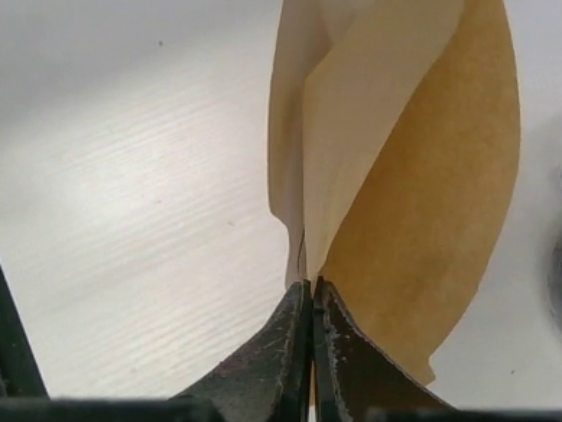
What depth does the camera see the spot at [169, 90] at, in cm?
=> The depth is 33cm.
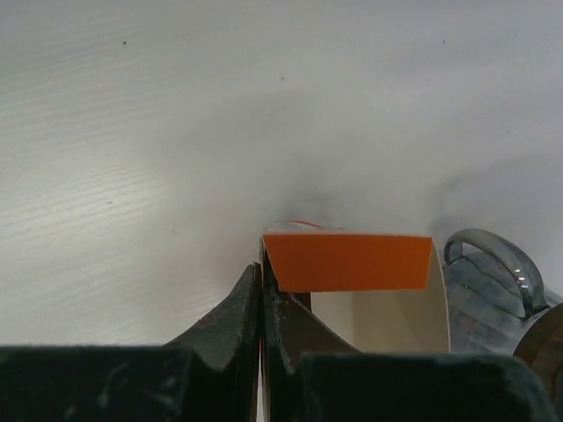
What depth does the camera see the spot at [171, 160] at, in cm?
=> The depth is 24cm.
